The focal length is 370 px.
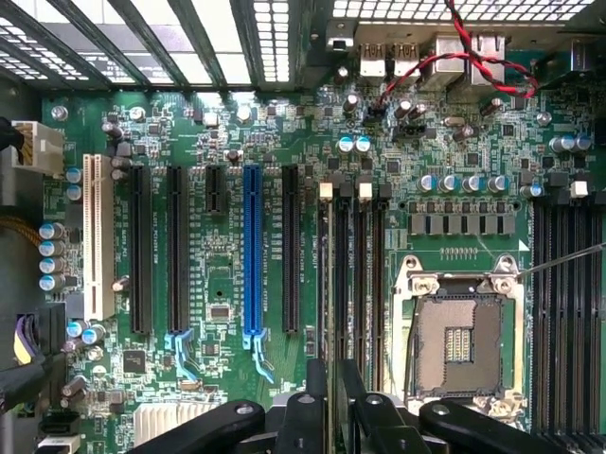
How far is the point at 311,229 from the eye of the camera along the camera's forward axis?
0.208 m

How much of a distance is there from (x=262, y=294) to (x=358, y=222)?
0.067 m

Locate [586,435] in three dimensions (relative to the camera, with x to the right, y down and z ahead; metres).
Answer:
(0.162, 0.117, 0.211)

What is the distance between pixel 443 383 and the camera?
0.690 ft

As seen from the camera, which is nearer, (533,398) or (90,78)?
(90,78)

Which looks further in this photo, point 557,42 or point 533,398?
point 533,398

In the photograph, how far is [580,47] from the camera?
18.7 centimetres

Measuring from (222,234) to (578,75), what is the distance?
208 mm

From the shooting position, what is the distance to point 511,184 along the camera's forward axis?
212mm

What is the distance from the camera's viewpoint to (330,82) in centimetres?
20.8

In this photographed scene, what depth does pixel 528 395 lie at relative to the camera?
0.214 metres

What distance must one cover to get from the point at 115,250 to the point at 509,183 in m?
0.225

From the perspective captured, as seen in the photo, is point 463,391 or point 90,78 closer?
point 90,78

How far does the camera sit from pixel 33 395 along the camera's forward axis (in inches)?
5.95

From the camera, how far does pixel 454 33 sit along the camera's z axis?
0.179m

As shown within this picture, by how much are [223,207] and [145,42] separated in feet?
0.281

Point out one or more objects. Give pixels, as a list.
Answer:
- ram [330, 322]

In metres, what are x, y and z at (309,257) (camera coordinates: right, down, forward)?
(0.004, 0.015, 0.209)
